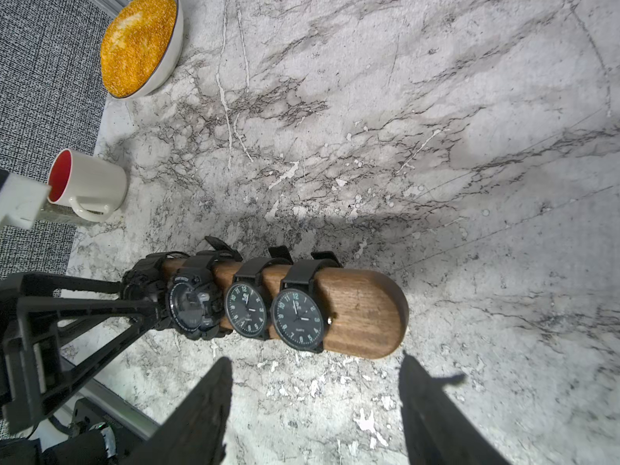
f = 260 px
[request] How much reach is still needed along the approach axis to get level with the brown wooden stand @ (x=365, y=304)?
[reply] 2.4 inches from the fingertips.
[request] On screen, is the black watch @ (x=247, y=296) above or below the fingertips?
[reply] The black watch @ (x=247, y=296) appears above the fingertips in the image.
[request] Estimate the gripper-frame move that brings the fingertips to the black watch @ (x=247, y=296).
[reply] You'd move 2.1 inches left, 1.6 inches down and 3.5 inches forward.
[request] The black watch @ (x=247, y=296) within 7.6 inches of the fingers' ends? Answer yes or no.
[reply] yes
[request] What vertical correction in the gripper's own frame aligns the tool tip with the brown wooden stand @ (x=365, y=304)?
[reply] You'd move 0.9 inches down.
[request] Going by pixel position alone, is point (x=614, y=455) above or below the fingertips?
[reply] Point (x=614, y=455) appears below the fingertips in the photo.
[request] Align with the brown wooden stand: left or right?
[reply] The answer is right.
